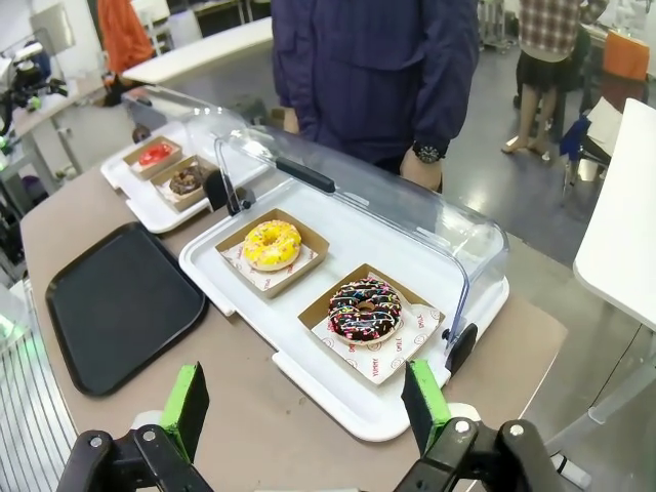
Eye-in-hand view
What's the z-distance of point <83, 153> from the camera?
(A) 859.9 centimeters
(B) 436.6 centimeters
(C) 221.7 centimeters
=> C
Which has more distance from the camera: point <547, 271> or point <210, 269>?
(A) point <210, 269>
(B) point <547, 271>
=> B
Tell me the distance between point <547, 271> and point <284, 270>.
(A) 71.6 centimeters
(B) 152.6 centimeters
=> B
